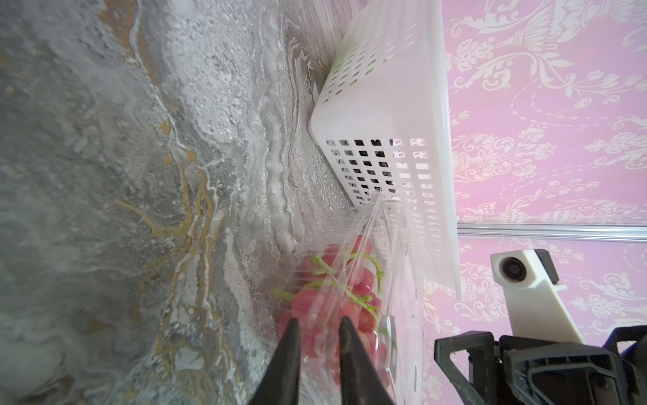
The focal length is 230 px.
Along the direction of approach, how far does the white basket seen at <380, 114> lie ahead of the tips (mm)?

87

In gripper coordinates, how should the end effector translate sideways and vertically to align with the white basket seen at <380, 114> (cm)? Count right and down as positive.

(3.8, -6.8)

